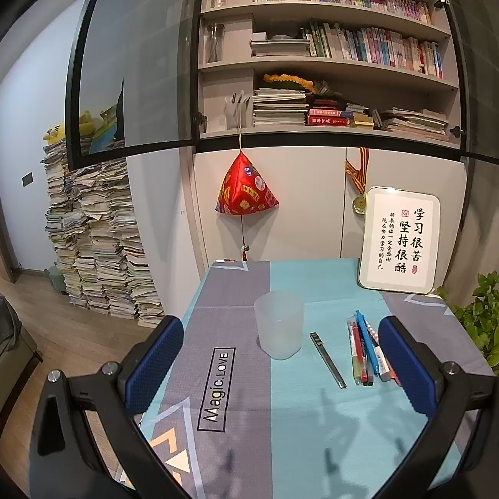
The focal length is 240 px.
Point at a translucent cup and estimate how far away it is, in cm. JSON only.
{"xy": [279, 324], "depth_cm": 32.4}
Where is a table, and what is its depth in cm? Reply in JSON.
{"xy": [244, 441], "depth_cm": 22.4}
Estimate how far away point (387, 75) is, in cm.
65.7
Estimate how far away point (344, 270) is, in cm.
61.0
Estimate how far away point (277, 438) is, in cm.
23.2
